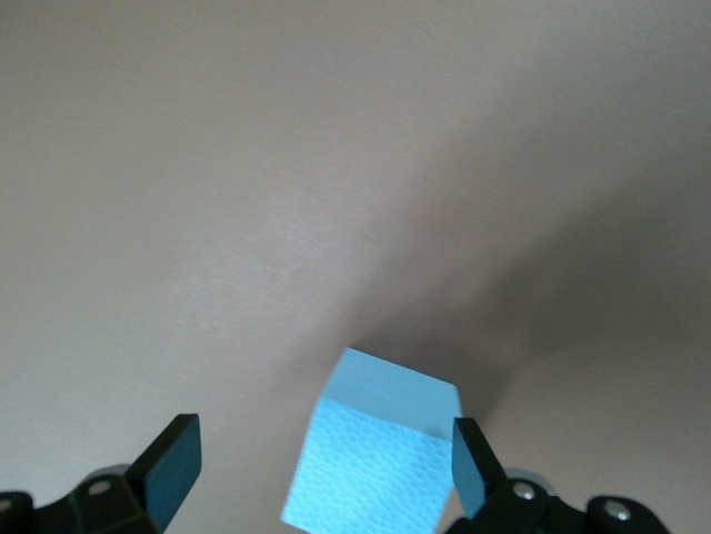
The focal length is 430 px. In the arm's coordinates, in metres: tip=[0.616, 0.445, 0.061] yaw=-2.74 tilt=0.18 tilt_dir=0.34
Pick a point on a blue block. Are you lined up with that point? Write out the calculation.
Blue block: pixel (378, 456)
Going straight down, the gripper lands at: (330, 425)
Error right in the image ≈ 0.019 m
Error up in the image ≈ -0.010 m
Image right, in the arm's axes = (cos(yaw), sin(yaw)) = (cos(-2.74), sin(-2.74)) = (-0.920, -0.391)
Image up, in the arm's axes = (-sin(yaw), cos(yaw)) = (0.391, -0.920)
Move = error right × image right + error up × image up = 0.019 × (-0.920, -0.391) + (-0.010) × (0.391, -0.920) = (-0.021, 0.002) m
Goal = tip + move = (0.616, 0.445) + (-0.021, 0.002) = (0.595, 0.447) m
Distance to move = √((-0.021)² + 0.002²) = 0.021 m
Lined up (within 0.02 m)? 0.021 ≥ 0.02, so no
